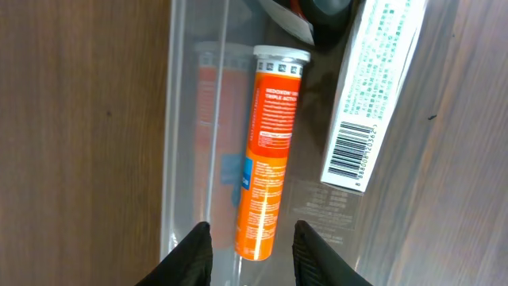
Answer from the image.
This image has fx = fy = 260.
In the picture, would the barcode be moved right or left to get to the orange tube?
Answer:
left
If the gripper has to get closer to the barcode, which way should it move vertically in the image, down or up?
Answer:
up
